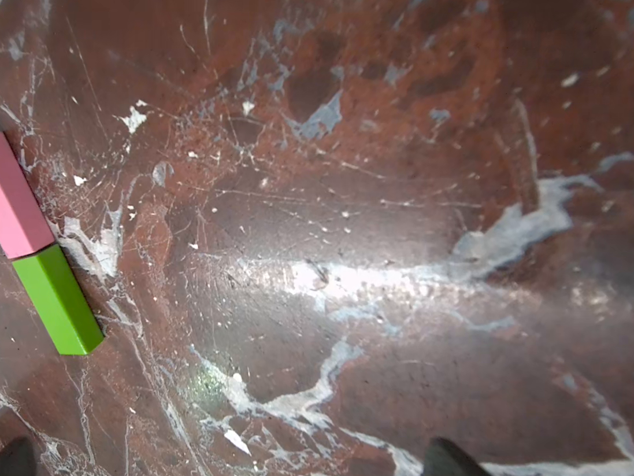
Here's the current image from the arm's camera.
Depth estimate for the green block near column 58, row 299, please.
(a) 27.1 inches
(b) 14.1 inches
(c) 52.0 inches
(d) 7.4 inches
d
For this image, determine the depth of point column 587, row 12.
(a) 8.0 inches
(b) 4.0 inches
b
Report the point-to-point distance between the green block near column 58, row 299 and point column 416, row 300.
(a) 11.3 inches
(b) 7.0 inches
b
What's the camera depth reading for point column 278, row 145?
(a) 0.6 inches
(b) 1.2 inches
(c) 5.2 inches
(d) 2.5 inches
c
Say which is nearer to the lens: point column 575, row 435 or point column 327, row 404.
(a) point column 327, row 404
(b) point column 575, row 435
b
